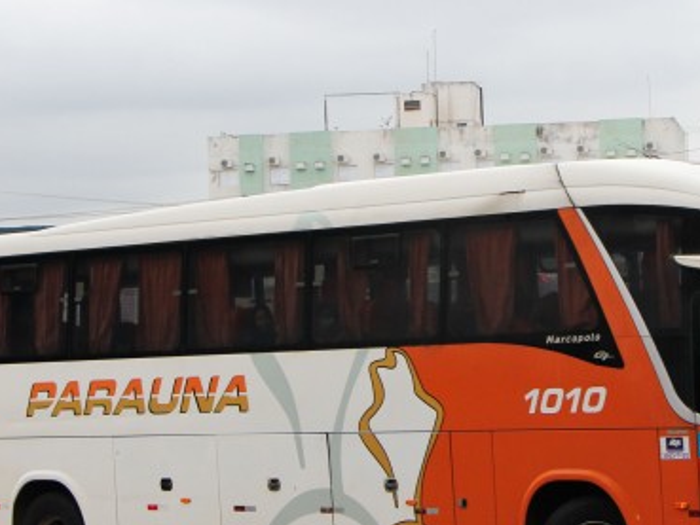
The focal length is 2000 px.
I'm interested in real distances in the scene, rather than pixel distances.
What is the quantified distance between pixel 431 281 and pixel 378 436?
4.81ft

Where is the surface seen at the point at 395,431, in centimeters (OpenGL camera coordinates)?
(38, -141, -1666)

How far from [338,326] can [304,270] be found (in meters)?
0.61

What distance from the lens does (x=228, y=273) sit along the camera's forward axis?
18.0 metres

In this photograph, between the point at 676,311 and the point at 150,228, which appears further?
the point at 150,228

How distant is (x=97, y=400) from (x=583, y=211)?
5.87m

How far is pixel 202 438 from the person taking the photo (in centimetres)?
1825

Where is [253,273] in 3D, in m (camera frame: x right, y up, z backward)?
(-0.86, -0.10, -17.76)

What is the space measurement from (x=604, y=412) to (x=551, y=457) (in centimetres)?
65

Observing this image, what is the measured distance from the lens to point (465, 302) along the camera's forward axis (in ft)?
52.8

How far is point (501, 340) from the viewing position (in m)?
15.8

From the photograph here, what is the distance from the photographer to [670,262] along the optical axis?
14.8m

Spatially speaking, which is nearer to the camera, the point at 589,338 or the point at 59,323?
the point at 589,338

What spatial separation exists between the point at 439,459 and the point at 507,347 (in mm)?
1203

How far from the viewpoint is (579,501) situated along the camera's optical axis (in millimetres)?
15428

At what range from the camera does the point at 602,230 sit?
49.8 feet

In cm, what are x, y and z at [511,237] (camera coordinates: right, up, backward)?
(128, 20, -1582)

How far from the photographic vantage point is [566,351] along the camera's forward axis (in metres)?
15.4

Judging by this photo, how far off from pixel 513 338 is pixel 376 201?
188 cm

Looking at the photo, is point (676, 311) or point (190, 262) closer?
point (676, 311)

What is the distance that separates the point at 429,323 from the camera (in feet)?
53.6
